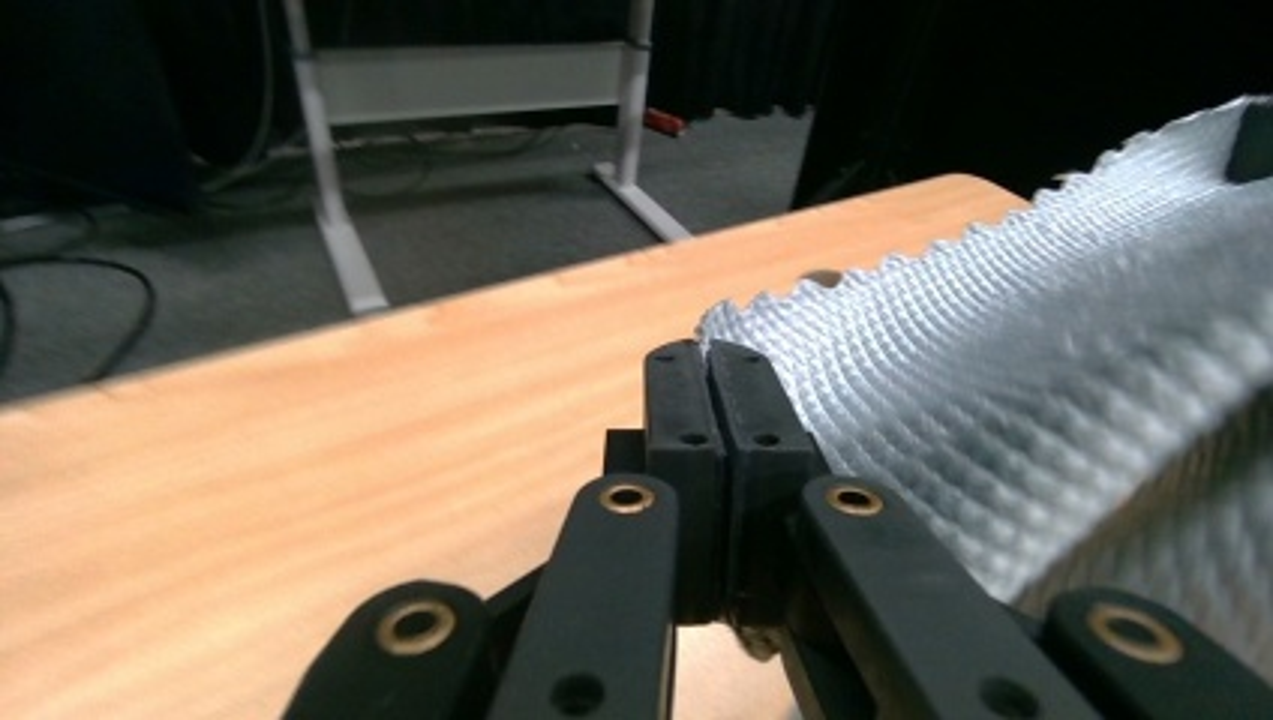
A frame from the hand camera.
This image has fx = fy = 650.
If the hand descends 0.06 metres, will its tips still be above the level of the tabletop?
Yes
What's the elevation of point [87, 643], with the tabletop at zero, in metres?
0.000
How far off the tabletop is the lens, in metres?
0.212
